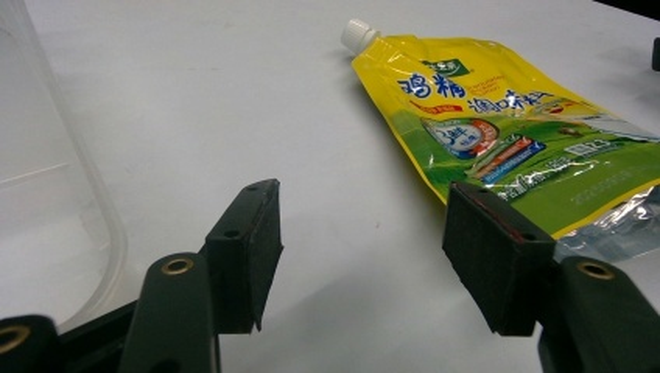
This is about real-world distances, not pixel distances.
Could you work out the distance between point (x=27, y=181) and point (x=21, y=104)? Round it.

Around 0.06 m

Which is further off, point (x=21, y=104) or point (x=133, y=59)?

Point (x=133, y=59)

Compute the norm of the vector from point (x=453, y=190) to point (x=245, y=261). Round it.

Around 0.06 m

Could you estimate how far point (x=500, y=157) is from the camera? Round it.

Around 0.15 m

